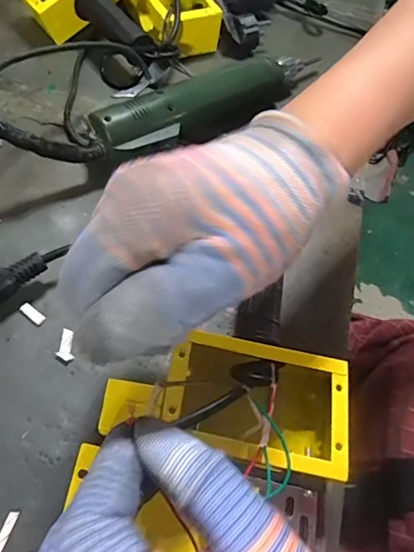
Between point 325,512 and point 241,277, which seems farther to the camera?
point 325,512

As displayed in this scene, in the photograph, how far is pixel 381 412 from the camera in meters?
0.388

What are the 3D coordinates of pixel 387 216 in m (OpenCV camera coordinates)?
(0.523, -0.178, 1.389)

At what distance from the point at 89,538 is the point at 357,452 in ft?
0.998

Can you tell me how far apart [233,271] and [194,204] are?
1.03 inches

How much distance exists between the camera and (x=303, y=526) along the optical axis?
0.249 meters

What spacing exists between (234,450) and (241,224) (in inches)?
5.35

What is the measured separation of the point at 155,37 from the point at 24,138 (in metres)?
0.209

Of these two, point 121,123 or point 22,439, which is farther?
point 121,123

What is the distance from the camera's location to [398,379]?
0.389 meters

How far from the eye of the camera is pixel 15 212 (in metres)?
0.339

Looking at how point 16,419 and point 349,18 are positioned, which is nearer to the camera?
point 16,419

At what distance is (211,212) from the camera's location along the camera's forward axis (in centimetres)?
15.5

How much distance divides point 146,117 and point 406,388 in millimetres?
289

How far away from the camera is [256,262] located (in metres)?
0.161

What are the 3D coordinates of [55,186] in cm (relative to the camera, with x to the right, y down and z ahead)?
(-12.1, -7.1, 35.8)

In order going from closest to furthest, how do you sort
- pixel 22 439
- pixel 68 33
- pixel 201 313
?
pixel 201 313 → pixel 22 439 → pixel 68 33

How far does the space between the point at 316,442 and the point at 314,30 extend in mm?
437

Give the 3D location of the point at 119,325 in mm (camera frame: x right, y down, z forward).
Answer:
(-29, 16, 151)

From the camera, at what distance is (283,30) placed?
1.668 ft

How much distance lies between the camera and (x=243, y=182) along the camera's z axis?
6.38 inches

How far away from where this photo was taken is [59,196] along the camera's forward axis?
353mm

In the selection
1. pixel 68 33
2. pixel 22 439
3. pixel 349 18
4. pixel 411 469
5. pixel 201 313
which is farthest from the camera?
pixel 349 18
